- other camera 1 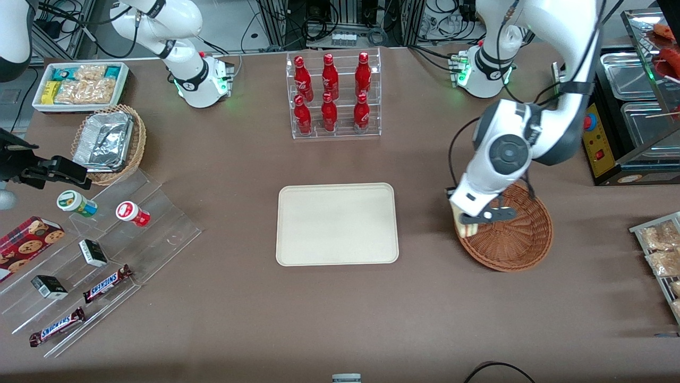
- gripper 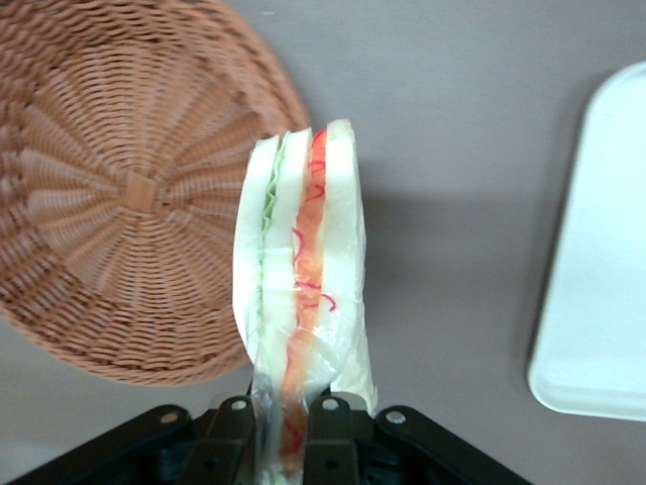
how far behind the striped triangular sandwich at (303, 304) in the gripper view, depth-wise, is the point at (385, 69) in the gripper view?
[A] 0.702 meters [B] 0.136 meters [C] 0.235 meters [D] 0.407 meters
B
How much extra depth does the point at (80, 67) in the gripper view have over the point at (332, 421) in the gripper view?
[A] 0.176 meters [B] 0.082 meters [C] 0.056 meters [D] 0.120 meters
A
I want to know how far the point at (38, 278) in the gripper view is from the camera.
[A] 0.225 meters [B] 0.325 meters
B
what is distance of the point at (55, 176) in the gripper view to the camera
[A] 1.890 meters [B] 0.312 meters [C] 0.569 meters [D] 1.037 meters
B
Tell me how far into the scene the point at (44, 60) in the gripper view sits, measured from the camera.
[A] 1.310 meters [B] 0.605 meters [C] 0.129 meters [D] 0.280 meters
D
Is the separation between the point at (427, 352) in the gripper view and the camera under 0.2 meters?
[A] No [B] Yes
A
